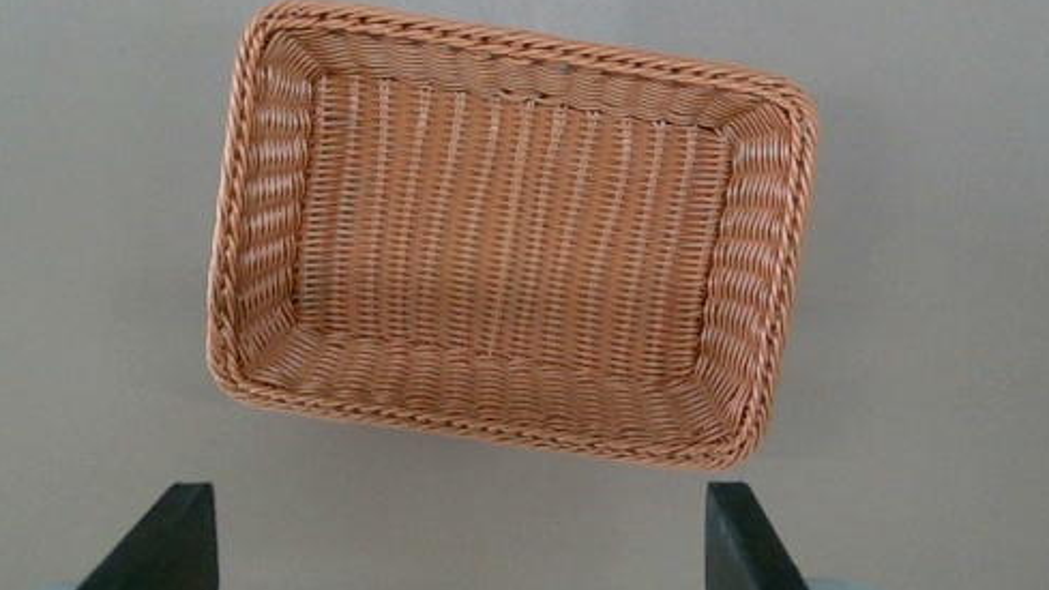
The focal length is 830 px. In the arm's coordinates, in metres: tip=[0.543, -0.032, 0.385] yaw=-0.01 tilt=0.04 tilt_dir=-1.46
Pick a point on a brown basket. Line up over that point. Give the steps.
Brown basket: at (496, 232)
Where the gripper would land: (497, 204)
Error right in the picture ≈ -0.001 m
Error up in the picture ≈ -0.019 m
Picture right, in the arm's axes = (cos(yaw), sin(yaw)) = (cos(-0.01), sin(-0.01)) = (1.000, -0.010)
Picture up, in the arm's axes = (-sin(yaw), cos(yaw)) = (0.010, 1.000)
Move = error right · picture right + error up · picture up = -0.001 · (1.000, -0.010) + (-0.019) · (0.010, 1.000) = (-0.001, -0.019) m
Target = tip + move = (0.543, -0.032) + (-0.001, -0.019) = (0.542, -0.051) m
Length of the move = √((-0.001)² + (-0.019)²) = 0.019 m
Lined up before moving (within 0.02 m)? 0.019 < 0.02, so yes
